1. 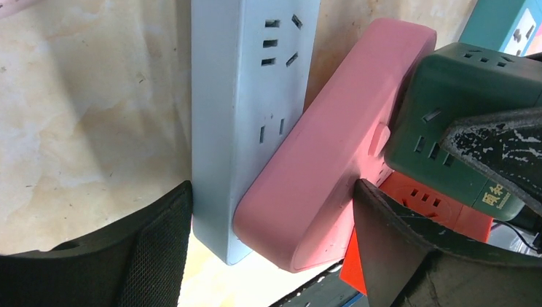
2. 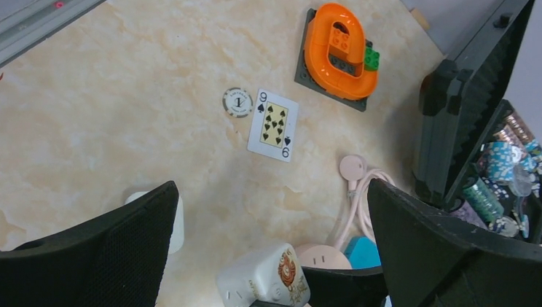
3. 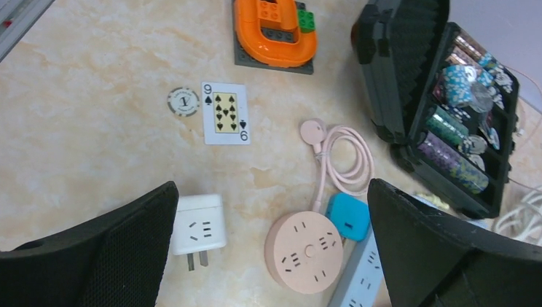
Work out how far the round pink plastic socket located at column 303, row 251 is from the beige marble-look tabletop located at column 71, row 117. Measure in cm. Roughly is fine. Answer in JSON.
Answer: {"value_cm": 32}
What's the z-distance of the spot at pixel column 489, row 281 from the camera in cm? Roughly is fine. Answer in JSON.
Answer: {"value_cm": 7}
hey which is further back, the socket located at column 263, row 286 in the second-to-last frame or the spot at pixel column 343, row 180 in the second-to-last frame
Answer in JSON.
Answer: {"value": "spot at pixel column 343, row 180 in the second-to-last frame"}
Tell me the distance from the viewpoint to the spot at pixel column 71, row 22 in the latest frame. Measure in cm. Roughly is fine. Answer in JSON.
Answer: {"value_cm": 38}
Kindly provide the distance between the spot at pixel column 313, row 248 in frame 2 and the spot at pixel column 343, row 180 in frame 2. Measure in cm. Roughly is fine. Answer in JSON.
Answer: {"value_cm": 12}
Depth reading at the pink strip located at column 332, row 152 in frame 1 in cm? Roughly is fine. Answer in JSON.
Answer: {"value_cm": 13}
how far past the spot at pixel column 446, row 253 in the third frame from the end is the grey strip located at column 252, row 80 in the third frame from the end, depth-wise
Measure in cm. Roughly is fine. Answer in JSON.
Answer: {"value_cm": 4}
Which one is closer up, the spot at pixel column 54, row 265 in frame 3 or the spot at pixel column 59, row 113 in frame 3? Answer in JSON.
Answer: {"value": "spot at pixel column 54, row 265 in frame 3"}
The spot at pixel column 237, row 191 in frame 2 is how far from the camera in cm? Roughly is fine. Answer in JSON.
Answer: {"value_cm": 38}
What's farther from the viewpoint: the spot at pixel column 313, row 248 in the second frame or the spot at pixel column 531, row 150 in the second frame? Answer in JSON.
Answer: {"value": "spot at pixel column 531, row 150 in the second frame"}
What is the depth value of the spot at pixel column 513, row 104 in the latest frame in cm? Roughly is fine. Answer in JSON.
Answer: {"value_cm": 61}
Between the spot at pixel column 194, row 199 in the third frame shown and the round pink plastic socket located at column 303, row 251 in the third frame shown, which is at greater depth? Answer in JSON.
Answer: {"value": "round pink plastic socket located at column 303, row 251 in the third frame shown"}
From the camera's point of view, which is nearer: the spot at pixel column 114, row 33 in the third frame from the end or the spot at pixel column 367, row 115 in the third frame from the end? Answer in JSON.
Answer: {"value": "spot at pixel column 114, row 33 in the third frame from the end"}
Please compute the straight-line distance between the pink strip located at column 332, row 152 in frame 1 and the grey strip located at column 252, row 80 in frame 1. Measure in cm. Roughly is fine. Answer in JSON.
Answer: {"value_cm": 4}
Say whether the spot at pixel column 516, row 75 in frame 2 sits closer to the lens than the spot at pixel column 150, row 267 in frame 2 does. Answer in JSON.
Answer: {"value": false}
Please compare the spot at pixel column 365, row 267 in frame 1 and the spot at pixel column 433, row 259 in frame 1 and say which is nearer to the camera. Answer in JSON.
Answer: {"value": "spot at pixel column 433, row 259 in frame 1"}
